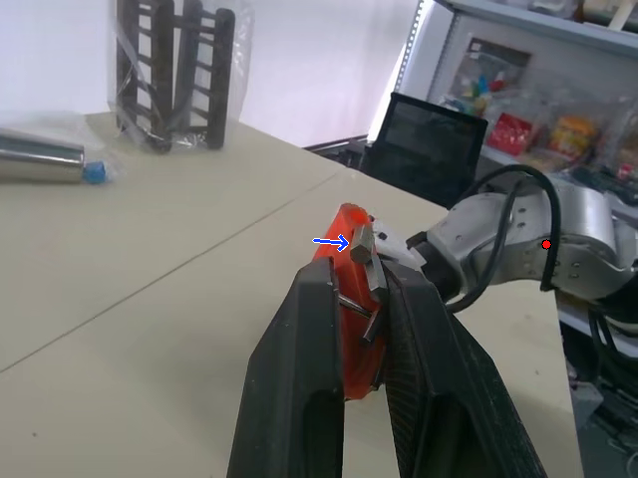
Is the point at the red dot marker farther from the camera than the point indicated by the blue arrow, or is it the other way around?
The point at the red dot marker.
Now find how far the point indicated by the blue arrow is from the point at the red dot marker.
About 20.1 centimeters.
